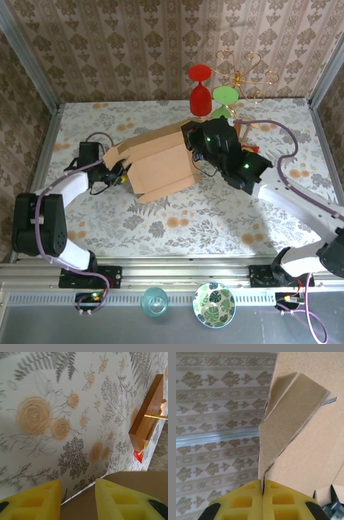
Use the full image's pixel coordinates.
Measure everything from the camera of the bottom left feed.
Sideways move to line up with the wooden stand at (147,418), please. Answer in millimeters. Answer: Right by 201 mm.
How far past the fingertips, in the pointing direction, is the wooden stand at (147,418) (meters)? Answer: About 0.304 m.
